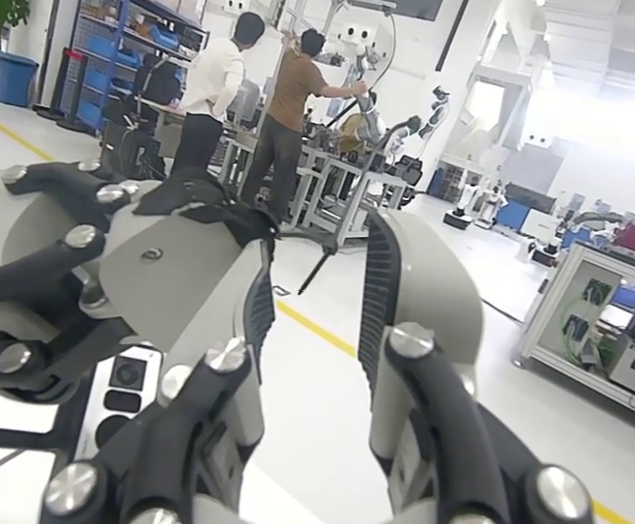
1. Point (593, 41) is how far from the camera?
Its depth is about 519.0cm.
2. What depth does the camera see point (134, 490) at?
It's roughly 6.5cm from the lens.
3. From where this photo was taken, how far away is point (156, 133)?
It's about 379.2cm away.
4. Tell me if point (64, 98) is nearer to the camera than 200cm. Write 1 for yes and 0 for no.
0
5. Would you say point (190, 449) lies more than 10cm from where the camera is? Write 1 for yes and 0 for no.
0
